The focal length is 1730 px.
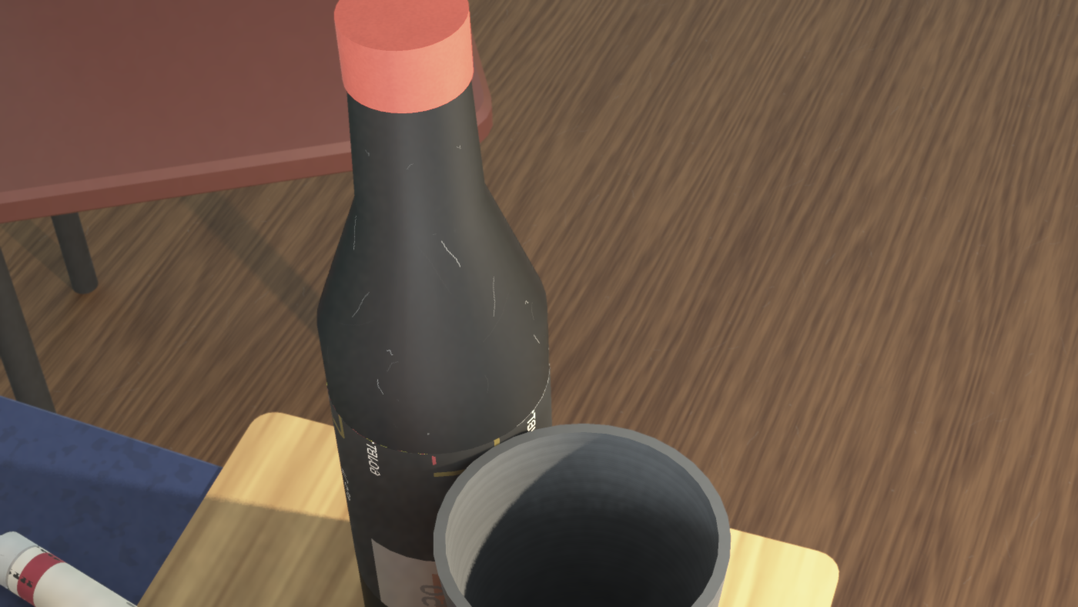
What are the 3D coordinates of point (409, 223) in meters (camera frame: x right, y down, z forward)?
(-0.031, -0.019, 0.407)

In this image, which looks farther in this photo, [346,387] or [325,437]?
[325,437]

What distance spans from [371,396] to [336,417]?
0.090 feet

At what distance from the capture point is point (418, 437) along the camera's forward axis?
17.31 inches

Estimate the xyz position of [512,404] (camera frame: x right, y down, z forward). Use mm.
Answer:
(-7, 26, 443)

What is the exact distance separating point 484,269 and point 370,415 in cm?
5.1

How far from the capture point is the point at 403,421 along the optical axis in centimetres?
43.6

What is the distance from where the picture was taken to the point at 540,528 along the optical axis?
469mm

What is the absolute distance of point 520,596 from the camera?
1.578 feet

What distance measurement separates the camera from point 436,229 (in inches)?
16.12

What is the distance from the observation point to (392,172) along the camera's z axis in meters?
0.398

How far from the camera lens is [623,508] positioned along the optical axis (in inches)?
18.28

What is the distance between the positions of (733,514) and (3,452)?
1.109m

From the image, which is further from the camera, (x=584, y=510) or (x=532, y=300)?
(x=584, y=510)

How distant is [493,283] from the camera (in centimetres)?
42.4

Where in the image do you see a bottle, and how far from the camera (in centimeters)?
(421, 294), 41.6 centimeters

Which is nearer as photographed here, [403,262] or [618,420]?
[403,262]

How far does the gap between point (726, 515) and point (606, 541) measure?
2.16 inches
